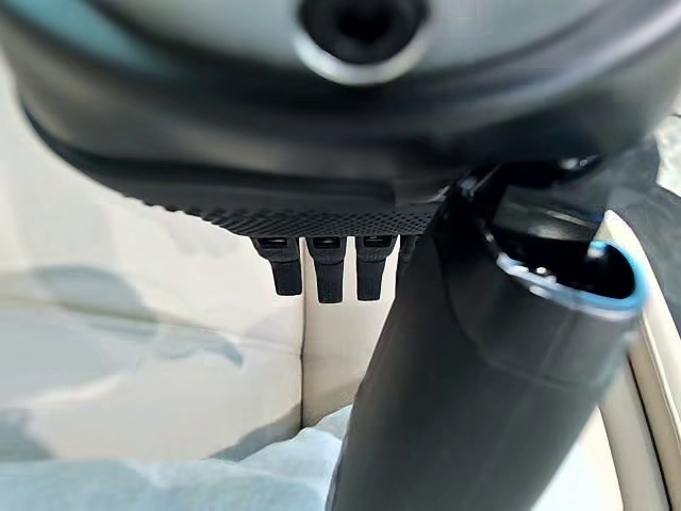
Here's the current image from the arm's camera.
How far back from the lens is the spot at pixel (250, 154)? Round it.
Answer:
roughly 6 cm
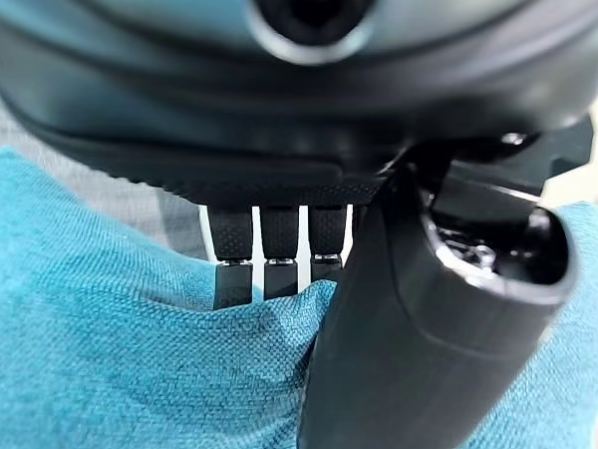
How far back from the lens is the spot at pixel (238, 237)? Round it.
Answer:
roughly 12 cm
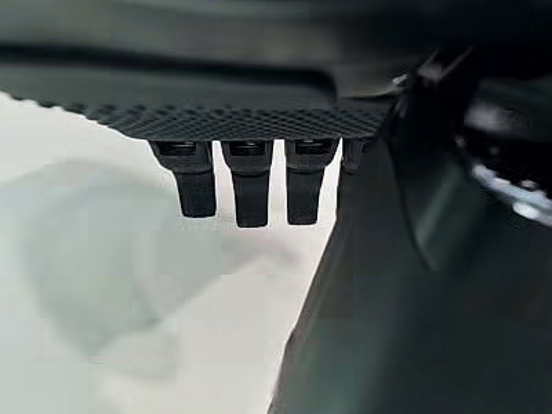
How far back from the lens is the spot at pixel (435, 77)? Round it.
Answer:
roughly 6 cm
